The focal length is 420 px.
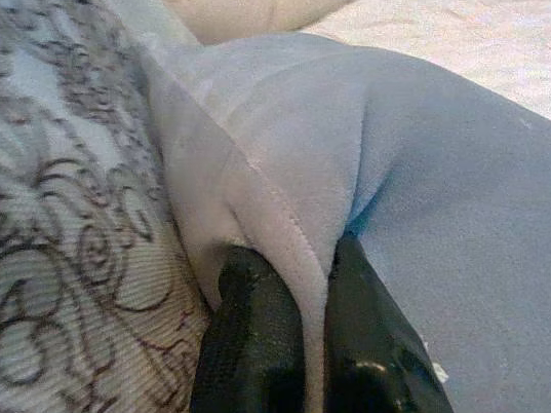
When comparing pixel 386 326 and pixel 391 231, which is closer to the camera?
pixel 386 326

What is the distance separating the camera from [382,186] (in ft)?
0.351

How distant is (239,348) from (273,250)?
2.3cm

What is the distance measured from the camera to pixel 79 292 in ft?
0.263

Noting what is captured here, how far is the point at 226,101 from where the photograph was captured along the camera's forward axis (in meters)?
0.148

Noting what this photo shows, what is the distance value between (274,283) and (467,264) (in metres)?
0.055

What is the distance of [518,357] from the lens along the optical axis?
0.086 m

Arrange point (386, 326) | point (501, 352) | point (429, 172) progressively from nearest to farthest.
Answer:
point (386, 326) → point (501, 352) → point (429, 172)

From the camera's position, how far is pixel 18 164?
0.081 m

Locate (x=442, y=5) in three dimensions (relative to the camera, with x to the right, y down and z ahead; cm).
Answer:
(31.5, -37.8, 80.1)

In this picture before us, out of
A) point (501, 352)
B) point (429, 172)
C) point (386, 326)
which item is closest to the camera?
point (386, 326)

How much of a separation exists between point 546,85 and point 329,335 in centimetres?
56.7

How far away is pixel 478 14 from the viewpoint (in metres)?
0.728

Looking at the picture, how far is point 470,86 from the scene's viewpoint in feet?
0.496

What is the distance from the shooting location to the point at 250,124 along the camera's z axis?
120mm

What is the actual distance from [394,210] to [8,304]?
0.087 metres

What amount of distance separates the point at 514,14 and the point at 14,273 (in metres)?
0.811

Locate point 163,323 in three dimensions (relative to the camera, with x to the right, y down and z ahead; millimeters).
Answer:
(-28, 29, 101)

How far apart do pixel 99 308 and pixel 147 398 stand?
0.021 metres

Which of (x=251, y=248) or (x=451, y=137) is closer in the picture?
(x=251, y=248)

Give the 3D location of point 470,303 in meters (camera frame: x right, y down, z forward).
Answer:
(0.044, 0.022, 0.094)

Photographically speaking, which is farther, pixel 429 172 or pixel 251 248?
pixel 429 172

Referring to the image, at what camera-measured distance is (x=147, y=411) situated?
82mm
